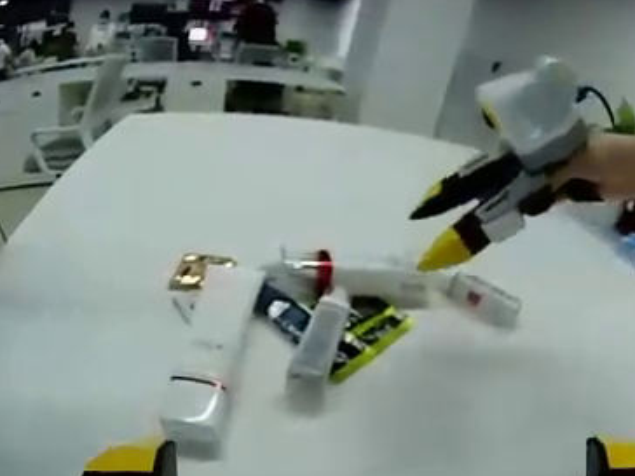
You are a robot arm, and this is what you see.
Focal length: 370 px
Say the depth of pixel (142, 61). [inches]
128.1 in
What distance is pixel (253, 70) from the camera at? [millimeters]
2648 mm
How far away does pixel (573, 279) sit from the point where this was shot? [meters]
0.500 m
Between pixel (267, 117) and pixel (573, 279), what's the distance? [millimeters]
920 mm
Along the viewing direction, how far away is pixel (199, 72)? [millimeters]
2180 mm
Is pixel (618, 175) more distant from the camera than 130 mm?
Yes
